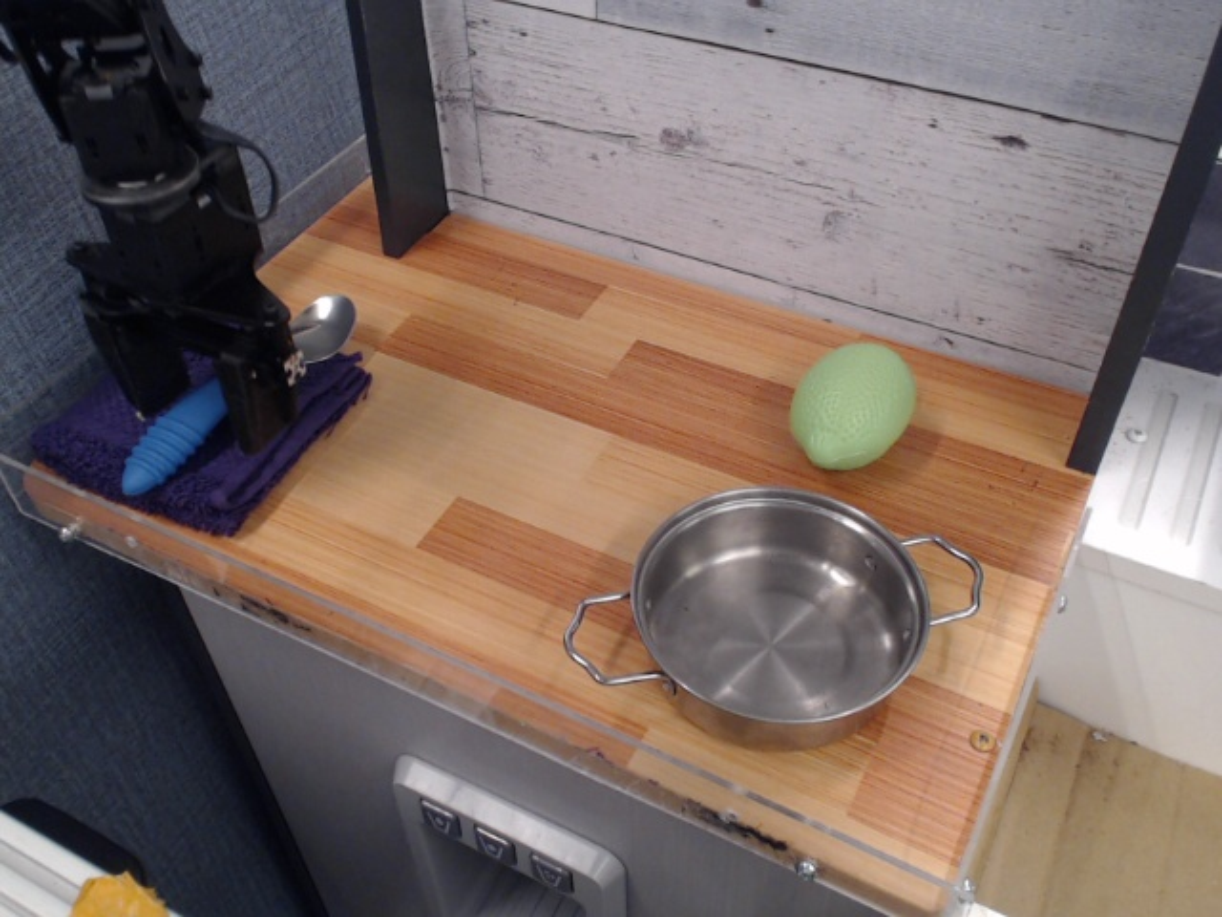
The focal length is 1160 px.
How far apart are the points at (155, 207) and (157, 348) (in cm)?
9.3
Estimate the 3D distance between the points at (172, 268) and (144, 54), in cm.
7.0
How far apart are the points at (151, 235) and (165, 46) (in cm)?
6.4
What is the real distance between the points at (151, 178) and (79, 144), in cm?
2.4
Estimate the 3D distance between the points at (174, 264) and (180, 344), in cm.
4.5
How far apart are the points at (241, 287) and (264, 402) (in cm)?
4.7
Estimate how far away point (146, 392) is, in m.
0.465
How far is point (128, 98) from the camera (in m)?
0.367
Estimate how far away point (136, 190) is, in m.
0.383
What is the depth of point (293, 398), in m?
0.451
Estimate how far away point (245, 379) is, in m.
0.417
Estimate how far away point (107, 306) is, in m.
0.440
